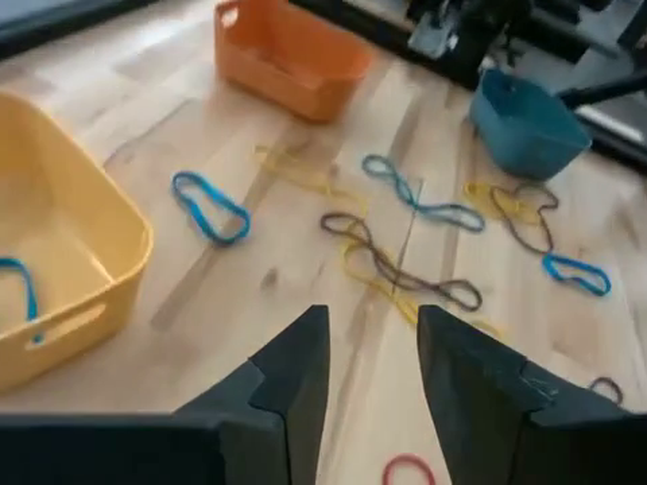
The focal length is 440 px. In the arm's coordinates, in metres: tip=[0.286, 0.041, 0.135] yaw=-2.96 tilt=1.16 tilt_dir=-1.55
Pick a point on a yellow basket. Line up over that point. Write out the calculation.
Yellow basket: at (6, 187)
Where the gripper would land: below the picture
Offset right in the picture ≈ -0.177 m
Offset up in the picture ≈ 0.148 m
Picture right, in the arm's axes = (cos(yaw), sin(yaw)) = (cos(-2.96), sin(-2.96)) = (-0.984, -0.181)
Picture up, in the arm's axes = (-sin(yaw), cos(yaw)) = (0.181, -0.984)
Move = offset right × picture right + offset up × picture up = -0.177 × (-0.984, -0.181) + 0.148 × (0.181, -0.984) = (0.201, -0.114) m
Goal = tip + move = (0.286, 0.041) + (0.201, -0.114) = (0.487, -0.073) m
Length of the move = √(0.201² + (-0.114)²) = 0.231 m
Already lined up (within 0.02 m)? 0.231 ≥ 0.02, so no
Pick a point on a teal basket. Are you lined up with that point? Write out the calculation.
Teal basket: at (537, 139)
Where the gripper would land: below the picture
Offset right in the picture ≈ 0.248 m
Offset up in the picture ≈ 0.346 m
Picture right, in the arm's axes = (cos(yaw), sin(yaw)) = (cos(-2.96), sin(-2.96)) = (-0.984, -0.181)
Picture up, in the arm's axes = (-sin(yaw), cos(yaw)) = (0.181, -0.984)
Move = offset right × picture right + offset up × picture up = 0.248 × (-0.984, -0.181) + 0.346 × (0.181, -0.984) = (-0.181, -0.385) m
Goal = tip + move = (0.286, 0.041) + (-0.181, -0.385) = (0.105, -0.344) m
Length of the move = √((-0.181)² + (-0.385)²) = 0.425 m
Lined up (within 0.02 m)? 0.425 ≥ 0.02, so no
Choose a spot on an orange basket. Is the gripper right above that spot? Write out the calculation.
Orange basket: at (299, 61)
Where the gripper would land: below the picture
Offset right in the picture ≈ -0.010 m
Offset up in the picture ≈ 0.431 m
Picture right, in the arm's axes = (cos(yaw), sin(yaw)) = (cos(-2.96), sin(-2.96)) = (-0.984, -0.181)
Picture up, in the arm's axes = (-sin(yaw), cos(yaw)) = (0.181, -0.984)
Move = offset right × picture right + offset up × picture up = -0.010 × (-0.984, -0.181) + 0.431 × (0.181, -0.984) = (0.088, -0.422) m
Goal = tip + move = (0.286, 0.041) + (0.088, -0.422) = (0.374, -0.381) m
Length of the move = √(0.088² + (-0.422)²) = 0.431 m
Lined up (within 0.02 m)? 0.431 ≥ 0.02, so no
